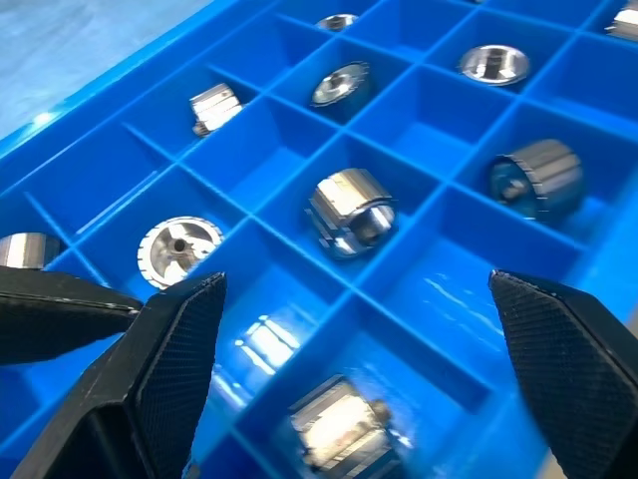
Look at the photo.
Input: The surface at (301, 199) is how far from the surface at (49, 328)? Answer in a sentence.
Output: The segment joining the surface at (49, 328) and the surface at (301, 199) has a length of 11 cm.
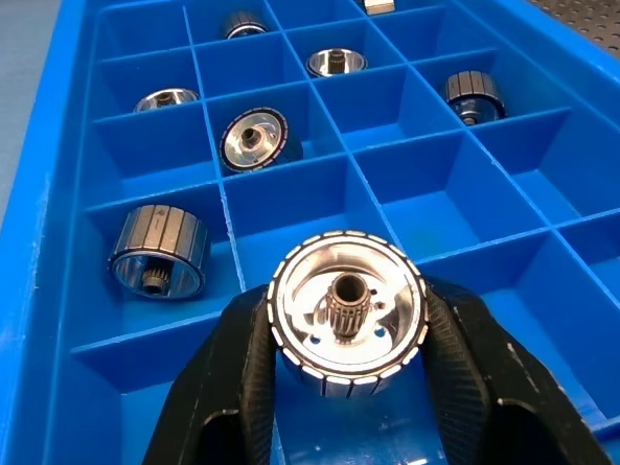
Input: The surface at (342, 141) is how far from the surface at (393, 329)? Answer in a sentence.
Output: The segment joining the surface at (393, 329) and the surface at (342, 141) has a length of 9 cm.
